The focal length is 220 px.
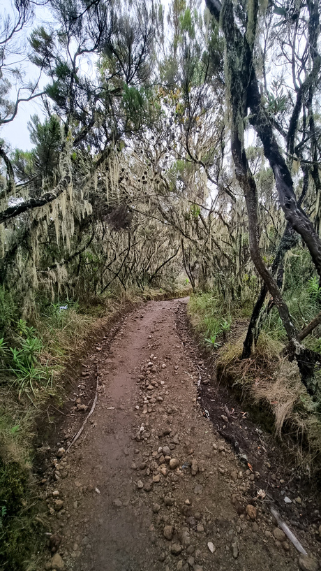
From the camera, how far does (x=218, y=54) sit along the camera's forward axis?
143 inches

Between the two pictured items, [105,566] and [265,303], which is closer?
[105,566]

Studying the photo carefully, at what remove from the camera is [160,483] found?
1898mm

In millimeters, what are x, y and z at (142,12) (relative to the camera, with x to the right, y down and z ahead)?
(-312, -4766, 3889)

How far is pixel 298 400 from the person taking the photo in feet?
7.00

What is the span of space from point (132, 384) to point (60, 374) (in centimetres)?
99

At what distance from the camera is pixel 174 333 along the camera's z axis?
487 centimetres

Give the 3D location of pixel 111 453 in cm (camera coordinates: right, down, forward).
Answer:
(-49, 166, 220)

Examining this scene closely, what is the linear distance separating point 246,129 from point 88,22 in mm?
3517

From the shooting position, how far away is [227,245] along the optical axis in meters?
5.16

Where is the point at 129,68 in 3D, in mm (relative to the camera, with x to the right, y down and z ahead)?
(-560, -3901, 4004)

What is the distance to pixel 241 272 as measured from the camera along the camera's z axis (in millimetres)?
4535

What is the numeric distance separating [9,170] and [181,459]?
4008 millimetres

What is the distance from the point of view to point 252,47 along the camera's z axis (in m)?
2.19

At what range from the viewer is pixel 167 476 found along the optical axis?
6.40 ft

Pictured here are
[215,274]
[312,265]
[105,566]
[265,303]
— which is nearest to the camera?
[105,566]

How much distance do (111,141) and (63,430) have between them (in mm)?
4921

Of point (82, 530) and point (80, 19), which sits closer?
point (82, 530)

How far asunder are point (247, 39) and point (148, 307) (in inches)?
235

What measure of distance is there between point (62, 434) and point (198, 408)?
5.09 ft

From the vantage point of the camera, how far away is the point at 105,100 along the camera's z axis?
4141 mm

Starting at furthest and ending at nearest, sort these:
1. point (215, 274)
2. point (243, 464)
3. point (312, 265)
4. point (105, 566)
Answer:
point (215, 274), point (312, 265), point (243, 464), point (105, 566)

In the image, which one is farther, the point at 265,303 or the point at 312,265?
the point at 312,265
